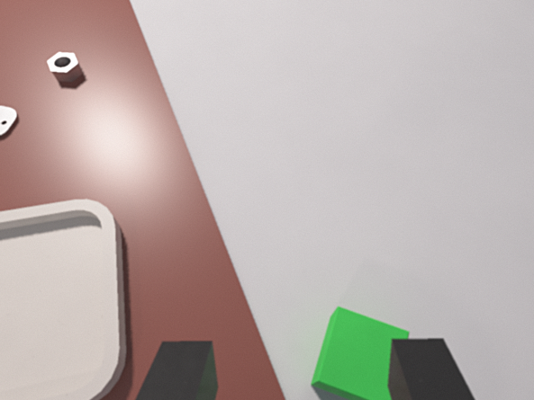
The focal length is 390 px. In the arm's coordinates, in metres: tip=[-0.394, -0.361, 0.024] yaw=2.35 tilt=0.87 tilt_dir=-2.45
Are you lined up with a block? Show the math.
Block: pixel (357, 359)
Going straight down, the gripper lands at: (281, 386)
Offset right in the picture ≈ 0.036 m
Offset up in the picture ≈ 0.011 m
Picture right, in the arm's axes = (cos(yaw), sin(yaw)) = (cos(2.35), sin(2.35)) = (-0.703, 0.711)
Picture up, in the arm's axes = (-sin(yaw), cos(yaw)) = (-0.711, -0.703)
Move = offset right × picture right + offset up × picture up = 0.036 × (-0.703, 0.711) + 0.011 × (-0.711, -0.703) = (-0.033, 0.018) m
Goal = tip + move = (-0.394, -0.361) + (-0.033, 0.018) = (-0.427, -0.343) m
Length of the move = √((-0.033)² + 0.018²) = 0.038 m
Lined up (within 0.02 m)? 0.038 ≥ 0.02, so no
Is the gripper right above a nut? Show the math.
Nut: pixel (61, 66)
Going straight down, the gripper lands at: (281, 386)
Offset right in the picture ≈ -0.170 m
Offset up in the picture ≈ 0.225 m
Picture right, in the arm's axes = (cos(yaw), sin(yaw)) = (cos(2.35), sin(2.35)) = (-0.703, 0.711)
Picture up, in the arm's axes = (-sin(yaw), cos(yaw)) = (-0.711, -0.703)
Move = offset right × picture right + offset up × picture up = -0.170 × (-0.703, 0.711) + 0.225 × (-0.711, -0.703) = (-0.040, -0.279) m
Goal = tip + move = (-0.394, -0.361) + (-0.040, -0.279) = (-0.434, -0.640) m
Length of the move = √((-0.040)² + (-0.279)²) = 0.282 m
Lined up (within 0.02 m)? 0.282 ≥ 0.02, so no
